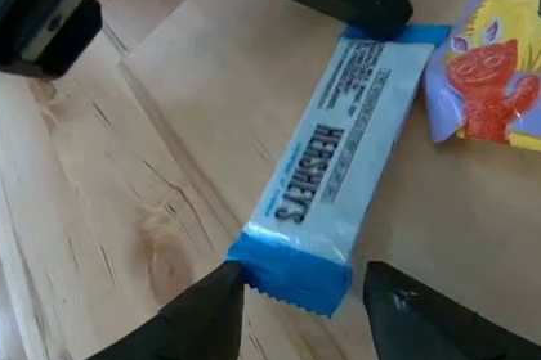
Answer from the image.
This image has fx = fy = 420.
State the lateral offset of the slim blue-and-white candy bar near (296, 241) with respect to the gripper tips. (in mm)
Left by 4 millimeters

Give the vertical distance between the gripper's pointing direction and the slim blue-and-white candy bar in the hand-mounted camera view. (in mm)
Up by 12 millimeters

